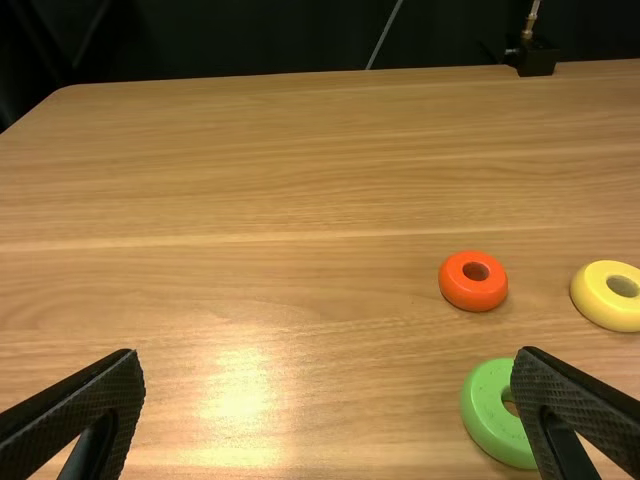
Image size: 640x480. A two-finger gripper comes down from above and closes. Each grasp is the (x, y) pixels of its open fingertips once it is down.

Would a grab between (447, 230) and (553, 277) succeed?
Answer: No

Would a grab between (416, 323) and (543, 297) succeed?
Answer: No

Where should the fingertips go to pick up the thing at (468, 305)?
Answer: [[422, 272], [521, 305]]

